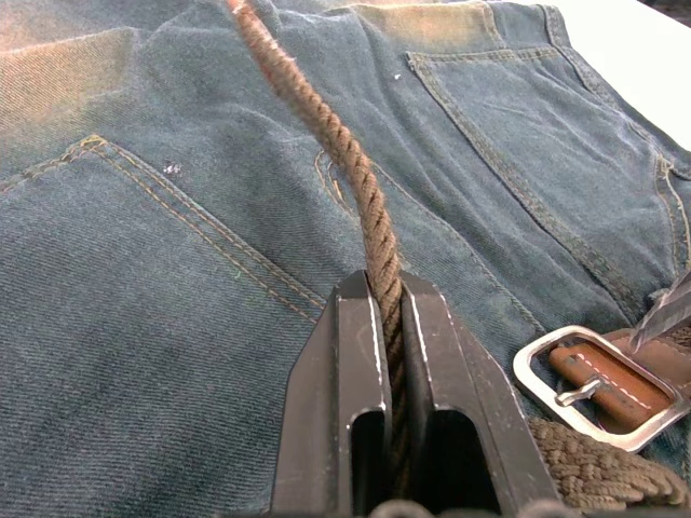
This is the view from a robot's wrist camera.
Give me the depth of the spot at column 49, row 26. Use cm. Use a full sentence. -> Relative to the camera, the spot at column 49, row 26 sits at a depth of 20.4 cm.
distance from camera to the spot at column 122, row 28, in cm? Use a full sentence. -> The distance between the lens and the spot at column 122, row 28 is 20.8 cm.
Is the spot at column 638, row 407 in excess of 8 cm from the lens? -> yes
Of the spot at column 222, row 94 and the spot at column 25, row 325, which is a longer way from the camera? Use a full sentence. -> Measured from the camera, the farther of the spot at column 222, row 94 and the spot at column 25, row 325 is the spot at column 222, row 94.
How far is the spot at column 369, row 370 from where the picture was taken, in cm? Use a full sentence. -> The z-distance from the camera to the spot at column 369, row 370 is 6.3 cm.
